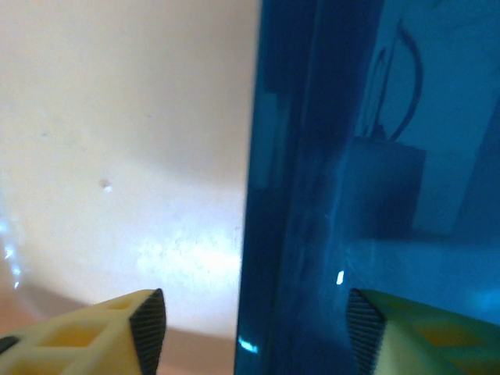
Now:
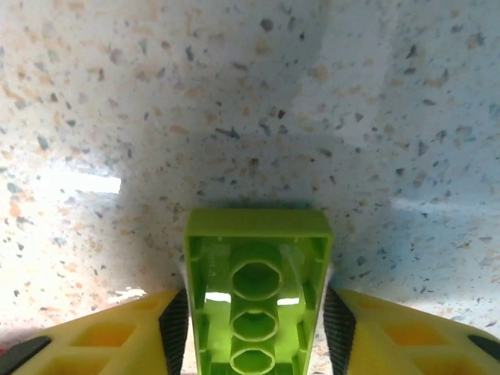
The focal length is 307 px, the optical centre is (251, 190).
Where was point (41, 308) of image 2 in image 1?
out of view
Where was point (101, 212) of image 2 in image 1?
out of view
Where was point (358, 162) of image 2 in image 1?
out of view
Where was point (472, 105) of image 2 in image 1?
out of view
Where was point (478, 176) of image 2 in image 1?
out of view
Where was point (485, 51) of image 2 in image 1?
out of view
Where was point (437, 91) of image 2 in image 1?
out of view
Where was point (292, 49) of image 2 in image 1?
out of view
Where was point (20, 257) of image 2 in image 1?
out of view
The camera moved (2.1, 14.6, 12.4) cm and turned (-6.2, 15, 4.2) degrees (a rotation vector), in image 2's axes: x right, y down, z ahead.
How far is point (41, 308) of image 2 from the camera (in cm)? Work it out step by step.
In image 1: out of view, so can't triangulate
Depth by eye: about 9.4 cm
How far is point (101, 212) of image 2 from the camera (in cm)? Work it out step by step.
In image 1: out of view, so can't triangulate
Depth by eye: about 7.7 cm
